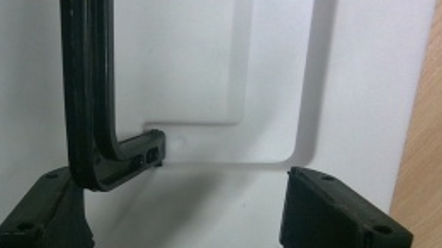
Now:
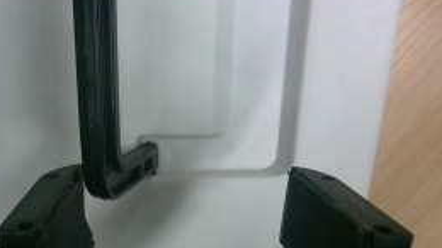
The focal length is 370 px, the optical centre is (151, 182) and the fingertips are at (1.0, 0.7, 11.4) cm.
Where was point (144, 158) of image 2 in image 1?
[147, 147]
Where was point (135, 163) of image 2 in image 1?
[135, 152]
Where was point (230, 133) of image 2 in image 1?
[245, 122]
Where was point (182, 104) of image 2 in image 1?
[193, 89]
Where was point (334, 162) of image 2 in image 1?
[358, 154]
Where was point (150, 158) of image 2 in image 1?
[155, 148]
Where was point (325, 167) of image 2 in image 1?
[348, 162]
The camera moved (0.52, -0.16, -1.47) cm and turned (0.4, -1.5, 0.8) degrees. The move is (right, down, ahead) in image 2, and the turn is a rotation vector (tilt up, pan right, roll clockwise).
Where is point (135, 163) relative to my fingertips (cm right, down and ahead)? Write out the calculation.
Same point in image 1: (135, 152)
Lens distortion: small
With the camera's turn undone = (135, 152) rotated by (-0.4, 1.5, -0.8) degrees = (144, 155)
Shift in x = 144 - 135 = 9 px, too small to triangulate
Estimated depth ~ 10.9 cm
Right of the camera = (x - centre x) * depth / focal length = (135 - 151) * 10.9 / 370 = -0.5 cm
Down from the camera = (y - centre y) * depth / focal length = (163 - 182) * 10.9 / 370 = -0.6 cm
From the fingertips = (right, down, depth) - fingertips = (-0.5, -0.6, 10.9) - (1.0, 0.7, 11.4) = (-1.5, -1.3, -0.5) cm
If I closed now, would that point be between the fingertips? maybe
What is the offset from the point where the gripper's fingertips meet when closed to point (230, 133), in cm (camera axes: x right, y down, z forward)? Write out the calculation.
Same point in image 1: (245, 122)
Lens distortion: small
With the camera's turn undone = (245, 122) rotated by (-0.4, 1.5, -0.8) degrees = (254, 123)
Shift in x = 254 - 230 = 24 px
Pixels from centre = 254 - 151 = 103 px
Depth = (focal length * move right - pixels from centre * move ahead) / shift = (370 * 0.52 - 103 * (-1.47)) / 24 = (192.4 - (-151.41)) / 24 = 343.81 / 24 = 14.3 cm
Right of the camera = (x - centre x) * depth / focal length = (230 - 151) * 14.3 / 370 = 3.1 cm
Down from the camera = (y - centre y) * depth / focal length = (133 - 182) * 14.3 / 370 = -1.9 cm
From the fingertips = (right, down, depth) - fingertips = (3.1, -1.9, 14.3) - (1.0, 0.7, 11.4) = (2.1, -2.6, 2.9) cm
If I closed now, would that point be between the fingertips? no
